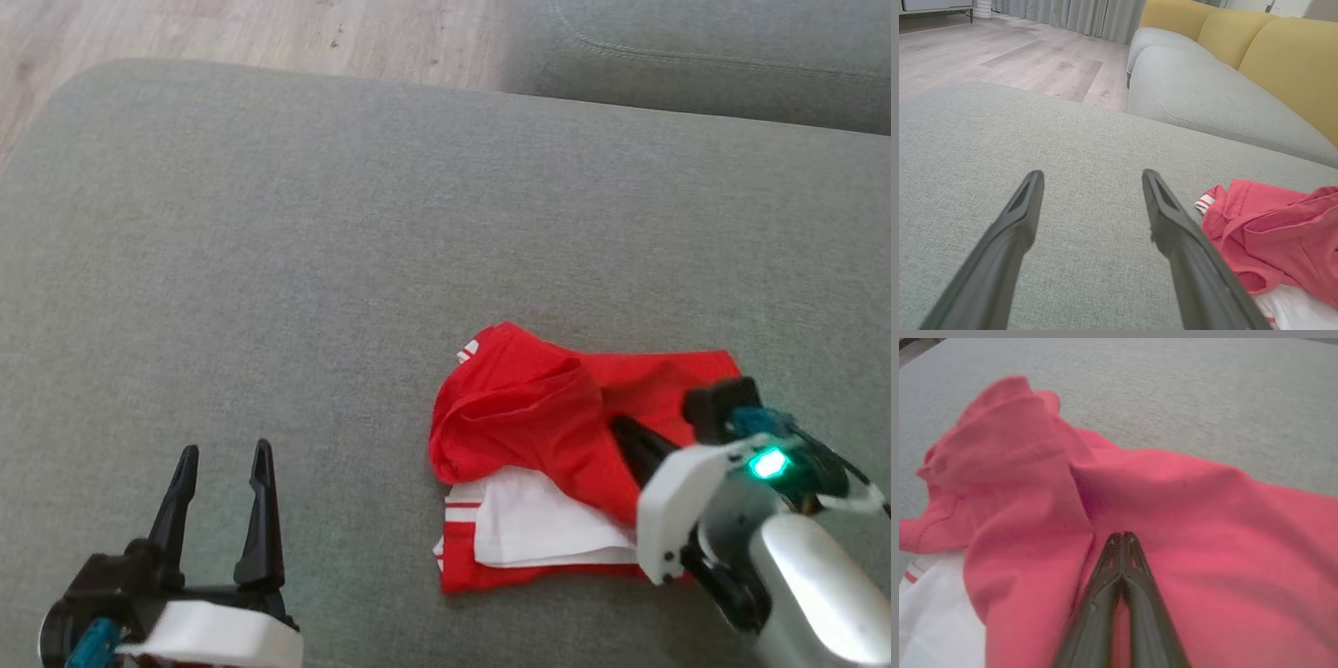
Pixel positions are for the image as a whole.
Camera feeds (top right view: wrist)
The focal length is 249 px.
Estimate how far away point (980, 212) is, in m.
0.21
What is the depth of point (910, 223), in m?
0.19
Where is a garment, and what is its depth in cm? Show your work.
Pixel: (1274, 218)
Edges: (1303, 290), (1328, 186)
Apparent span = √((1328 − 1303)² + (290 − 186)²) = 107 px
Actual span ≈ 8.6 cm
Depth = focal length × actual span ÷ apparent span = 249 × 8.6 ÷ 107 = 20.0 cm
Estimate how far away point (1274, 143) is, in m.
0.60
